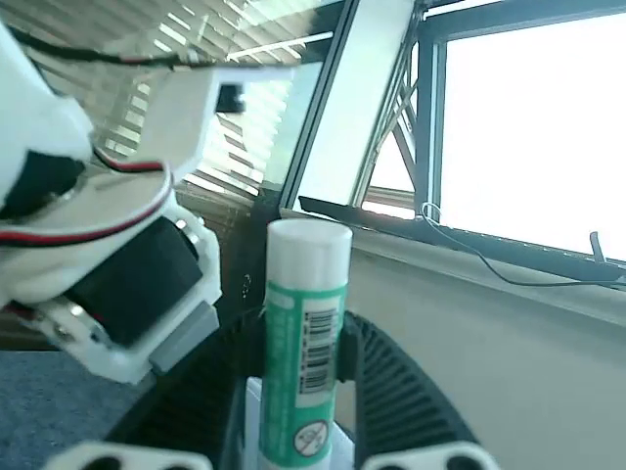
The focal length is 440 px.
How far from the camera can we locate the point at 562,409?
1.414 feet

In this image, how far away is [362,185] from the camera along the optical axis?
90.0 cm

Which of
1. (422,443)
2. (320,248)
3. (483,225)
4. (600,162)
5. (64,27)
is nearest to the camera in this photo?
(422,443)

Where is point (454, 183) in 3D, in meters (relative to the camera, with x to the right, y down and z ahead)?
(0.256, -0.103, 0.875)

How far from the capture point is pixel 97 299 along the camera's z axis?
15.0cm

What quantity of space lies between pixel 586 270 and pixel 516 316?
8.9cm

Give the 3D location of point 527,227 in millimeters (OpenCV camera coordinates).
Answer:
(350, -13, 764)

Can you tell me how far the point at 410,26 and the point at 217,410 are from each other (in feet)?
3.123

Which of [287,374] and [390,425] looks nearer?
[390,425]

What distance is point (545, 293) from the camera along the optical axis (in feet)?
1.463

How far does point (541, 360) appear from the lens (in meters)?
0.454

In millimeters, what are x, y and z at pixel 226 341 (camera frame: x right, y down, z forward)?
(-25, 26, 110)

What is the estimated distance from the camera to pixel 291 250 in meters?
0.110

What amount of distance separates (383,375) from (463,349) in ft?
1.487

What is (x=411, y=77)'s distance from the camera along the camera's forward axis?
36.43 inches

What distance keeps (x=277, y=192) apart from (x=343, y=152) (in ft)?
0.523

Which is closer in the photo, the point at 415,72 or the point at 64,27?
the point at 64,27

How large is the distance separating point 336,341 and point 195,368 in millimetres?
38

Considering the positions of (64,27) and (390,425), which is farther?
(64,27)

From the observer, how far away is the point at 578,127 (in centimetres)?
71.7

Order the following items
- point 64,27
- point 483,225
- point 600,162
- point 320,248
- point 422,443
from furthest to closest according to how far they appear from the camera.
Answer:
point 483,225
point 600,162
point 64,27
point 320,248
point 422,443

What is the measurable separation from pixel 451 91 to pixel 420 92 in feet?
0.209

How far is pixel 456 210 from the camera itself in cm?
86.3
